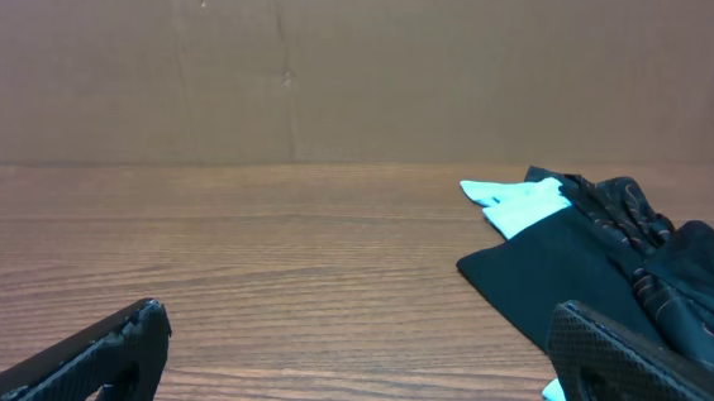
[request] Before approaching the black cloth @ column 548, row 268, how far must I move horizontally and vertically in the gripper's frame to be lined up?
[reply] 17.3 cm to the right, then 16.6 cm down
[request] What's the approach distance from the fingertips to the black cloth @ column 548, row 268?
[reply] ~23.4 cm
